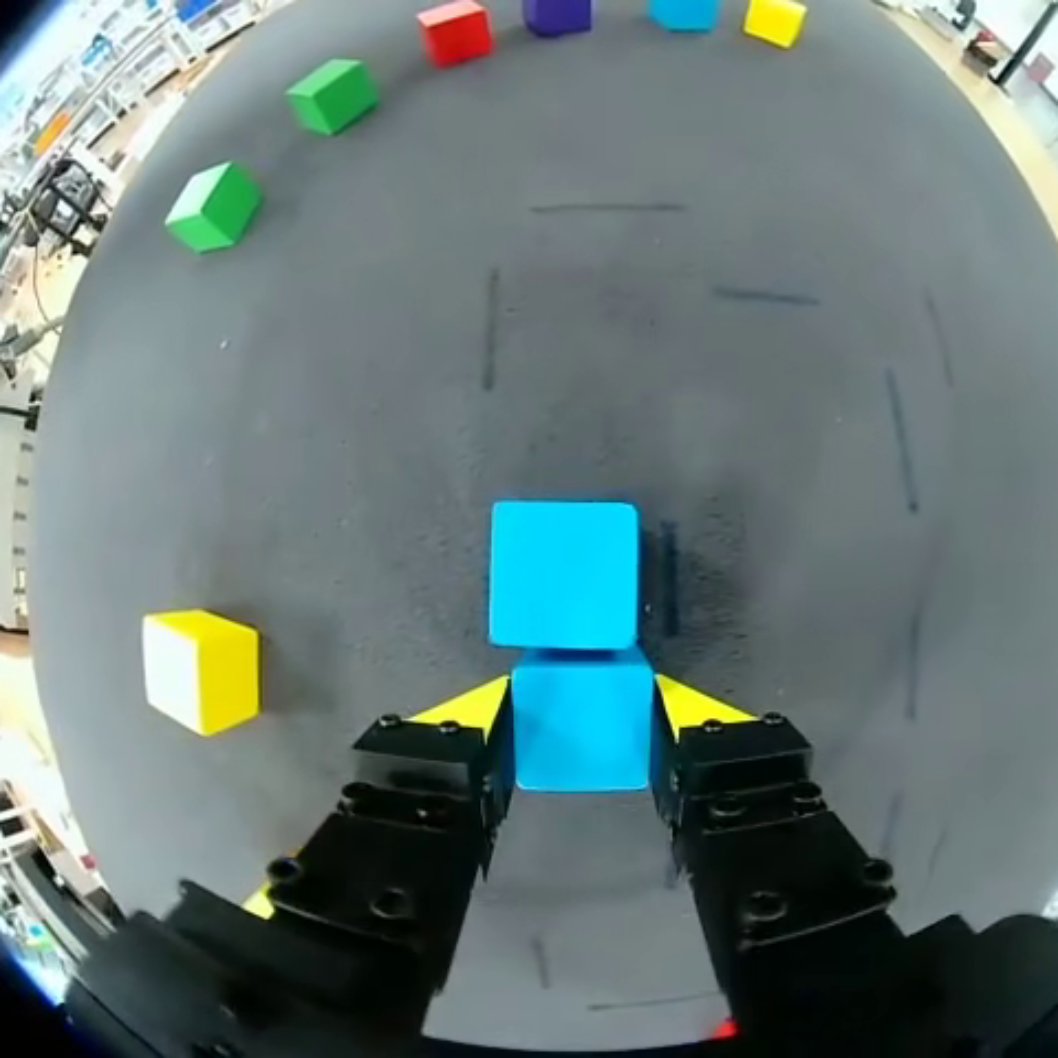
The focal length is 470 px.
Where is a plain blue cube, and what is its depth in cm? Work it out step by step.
Position in the image: (563, 556)
Endpoints: (490, 575), (638, 575)
Span in the image = 638 - 490 = 148 px
Real span ≈ 2.9 cm
Depth = focal length × real span / span in the image = 470 × 2.9 / 148 = 9.2 cm
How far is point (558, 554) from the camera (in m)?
0.091
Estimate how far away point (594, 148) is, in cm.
13.5
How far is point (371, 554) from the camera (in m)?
0.120
